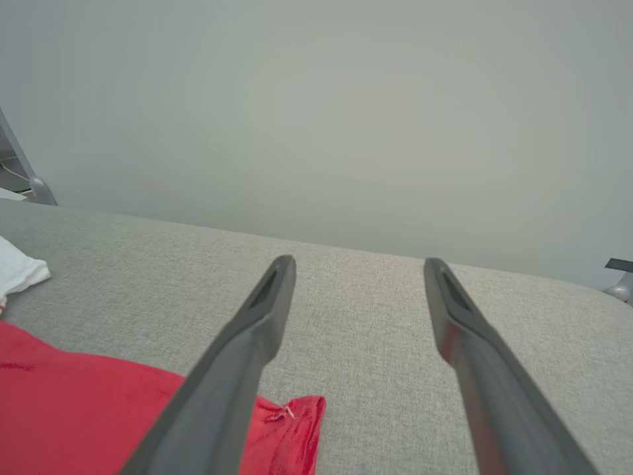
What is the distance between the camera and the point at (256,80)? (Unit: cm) 46.7 centimeters
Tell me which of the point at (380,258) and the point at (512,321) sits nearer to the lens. The point at (512,321)
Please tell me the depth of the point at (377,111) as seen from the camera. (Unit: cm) 43.7 centimeters
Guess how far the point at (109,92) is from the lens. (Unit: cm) 56.0 centimeters
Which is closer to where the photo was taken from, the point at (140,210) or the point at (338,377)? The point at (338,377)
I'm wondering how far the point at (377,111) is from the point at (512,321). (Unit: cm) 31.1 centimeters
